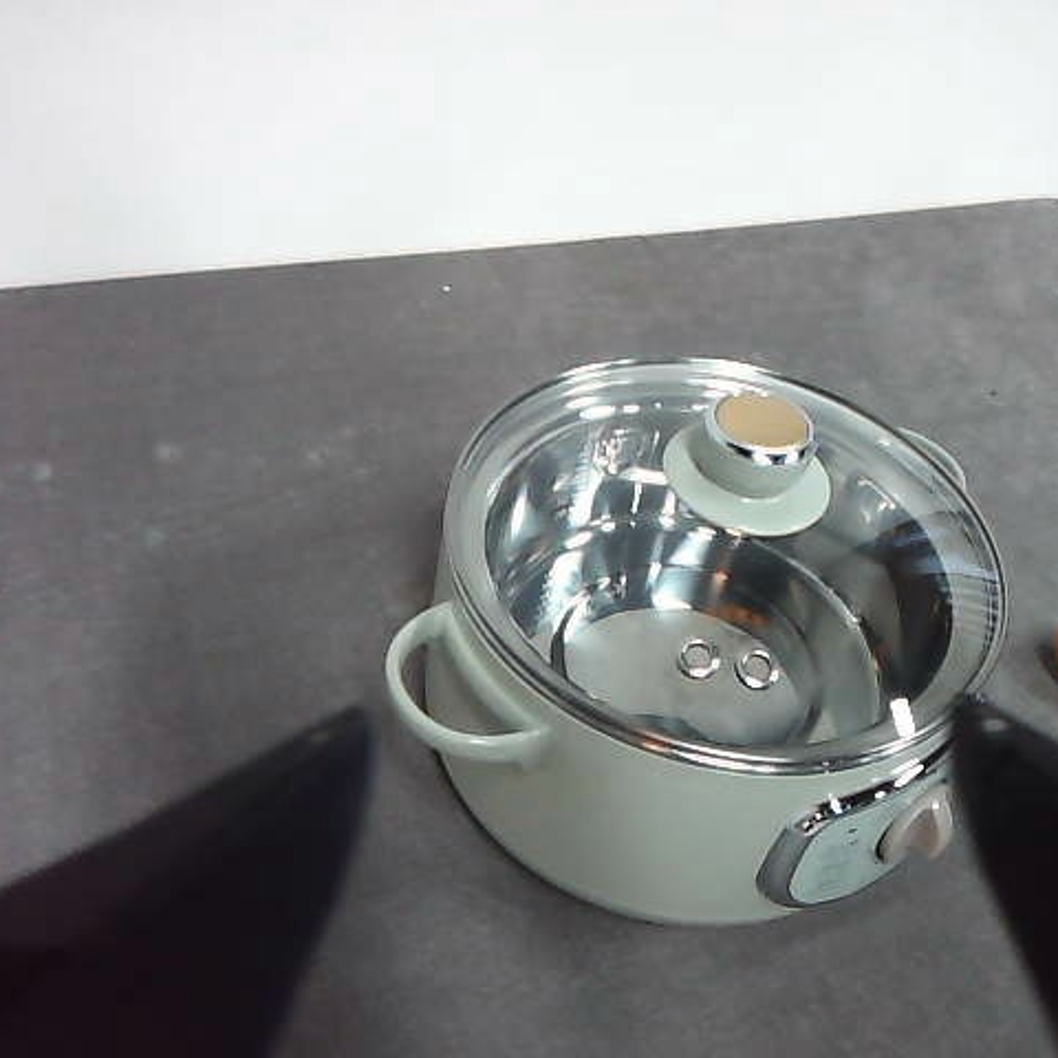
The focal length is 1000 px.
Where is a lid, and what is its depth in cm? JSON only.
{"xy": [713, 556], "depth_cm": 53.7}
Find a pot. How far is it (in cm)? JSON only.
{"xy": [706, 633], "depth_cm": 54.2}
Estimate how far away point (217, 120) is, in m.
0.670
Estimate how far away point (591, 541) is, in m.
0.518
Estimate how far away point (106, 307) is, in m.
0.682
